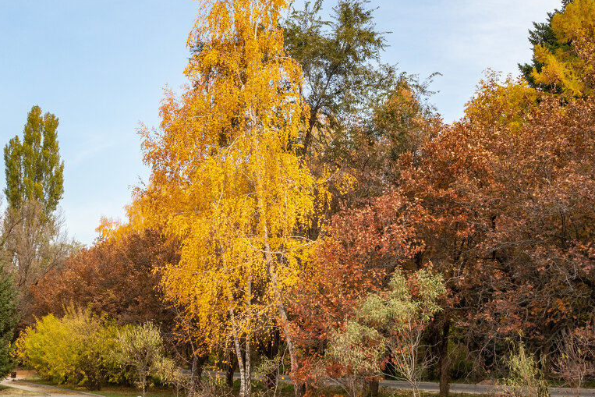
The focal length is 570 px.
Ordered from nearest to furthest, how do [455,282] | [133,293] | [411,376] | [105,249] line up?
[411,376]
[455,282]
[133,293]
[105,249]

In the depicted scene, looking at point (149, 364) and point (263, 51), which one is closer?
point (263, 51)

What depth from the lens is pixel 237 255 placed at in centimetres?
1710

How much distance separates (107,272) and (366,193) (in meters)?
15.7

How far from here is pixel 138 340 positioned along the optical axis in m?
16.3

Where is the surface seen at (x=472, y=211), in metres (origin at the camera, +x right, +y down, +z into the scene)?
(5.09, 0.38, 16.57)

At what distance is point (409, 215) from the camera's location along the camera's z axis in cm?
1730

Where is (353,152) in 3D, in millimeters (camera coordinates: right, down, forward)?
(2127, -1750, 21514)

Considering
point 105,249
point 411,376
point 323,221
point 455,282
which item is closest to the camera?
point 411,376

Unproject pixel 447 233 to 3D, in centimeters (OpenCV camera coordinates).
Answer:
(477, 110, 1817)

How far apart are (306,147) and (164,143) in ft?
17.8

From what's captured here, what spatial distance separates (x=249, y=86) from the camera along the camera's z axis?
1776cm

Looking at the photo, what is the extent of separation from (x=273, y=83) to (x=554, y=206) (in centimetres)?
934

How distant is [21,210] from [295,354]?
3359 centimetres

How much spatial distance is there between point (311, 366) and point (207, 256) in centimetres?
462

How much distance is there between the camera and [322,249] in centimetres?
1574

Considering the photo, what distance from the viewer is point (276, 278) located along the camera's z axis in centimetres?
1710

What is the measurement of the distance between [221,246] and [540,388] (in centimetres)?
1029

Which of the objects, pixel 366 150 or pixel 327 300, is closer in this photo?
pixel 327 300

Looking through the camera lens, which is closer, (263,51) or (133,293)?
(263,51)

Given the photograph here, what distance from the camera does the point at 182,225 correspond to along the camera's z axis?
17.8 meters

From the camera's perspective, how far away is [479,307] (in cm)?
1628

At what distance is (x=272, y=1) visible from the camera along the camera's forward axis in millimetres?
18439
